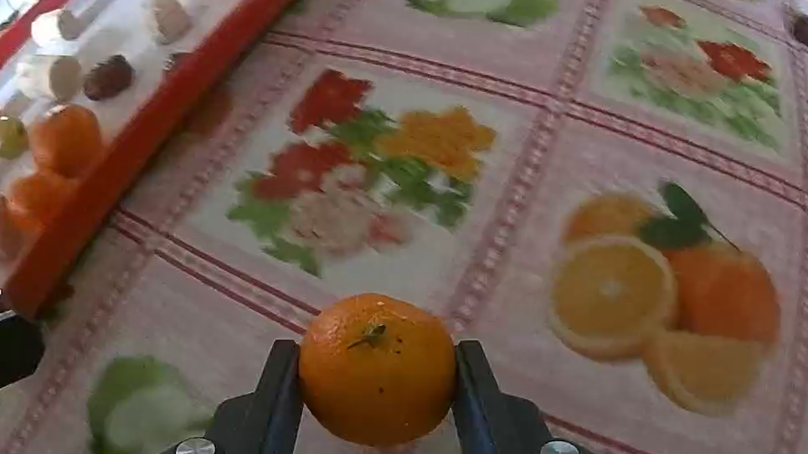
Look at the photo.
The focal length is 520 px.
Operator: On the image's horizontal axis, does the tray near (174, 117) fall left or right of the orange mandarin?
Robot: Left.
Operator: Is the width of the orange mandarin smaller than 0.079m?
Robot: Yep.
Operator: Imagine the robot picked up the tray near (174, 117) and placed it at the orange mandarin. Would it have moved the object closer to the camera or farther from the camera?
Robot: Closer.
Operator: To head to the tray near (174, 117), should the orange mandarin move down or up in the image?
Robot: Up.
